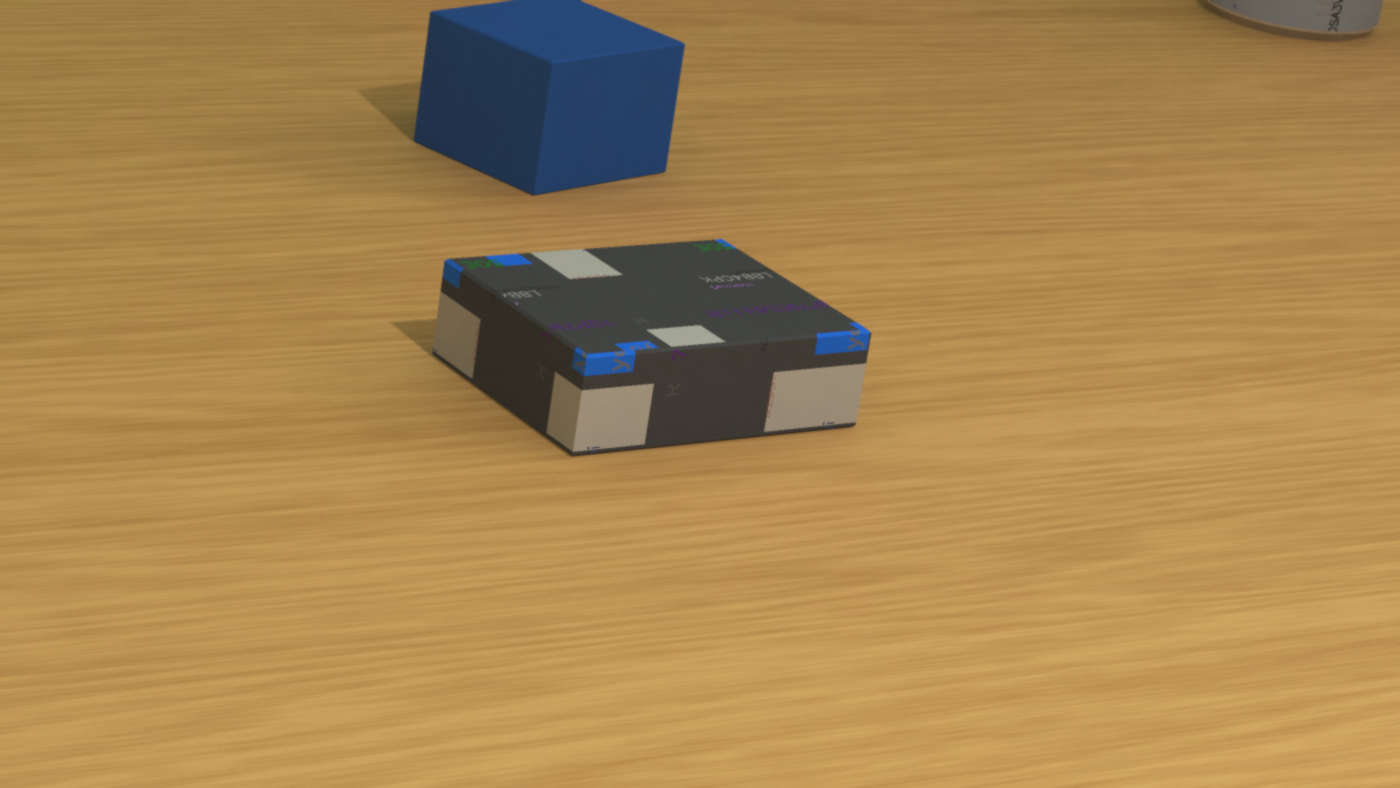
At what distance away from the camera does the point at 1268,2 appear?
4.891 feet

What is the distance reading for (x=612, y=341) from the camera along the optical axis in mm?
1014

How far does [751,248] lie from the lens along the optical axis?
118.2 centimetres

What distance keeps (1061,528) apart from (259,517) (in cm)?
20.1

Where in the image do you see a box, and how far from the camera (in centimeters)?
(649,345), 101.5 centimeters

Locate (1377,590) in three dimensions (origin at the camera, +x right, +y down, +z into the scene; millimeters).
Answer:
(164, 48, 1008)

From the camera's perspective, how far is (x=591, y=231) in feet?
3.856

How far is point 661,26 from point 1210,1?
23.4 cm

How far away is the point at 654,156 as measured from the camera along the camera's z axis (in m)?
1.230

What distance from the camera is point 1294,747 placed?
0.914 meters

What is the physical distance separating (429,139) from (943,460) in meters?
0.243

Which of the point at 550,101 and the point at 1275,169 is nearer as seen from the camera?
the point at 550,101

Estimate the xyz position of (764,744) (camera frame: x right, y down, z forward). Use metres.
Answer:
(0.014, 0.074, 0.875)

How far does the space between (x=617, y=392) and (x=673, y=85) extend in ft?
0.762

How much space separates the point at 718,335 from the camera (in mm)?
1029

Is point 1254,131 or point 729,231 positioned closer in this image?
point 729,231

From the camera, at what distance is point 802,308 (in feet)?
3.469

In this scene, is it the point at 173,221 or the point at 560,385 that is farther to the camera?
the point at 173,221
